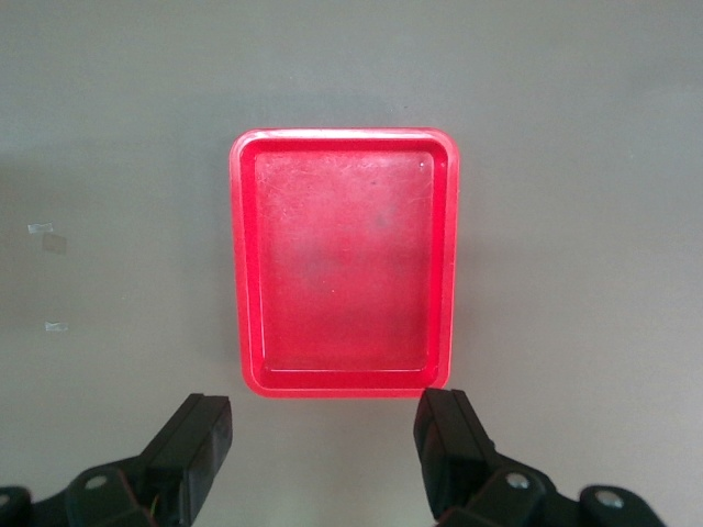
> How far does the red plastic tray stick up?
I'd say 2.9 centimetres.
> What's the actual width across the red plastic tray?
Approximately 26.4 centimetres.
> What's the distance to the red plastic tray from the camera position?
I'd estimate 53.3 centimetres.
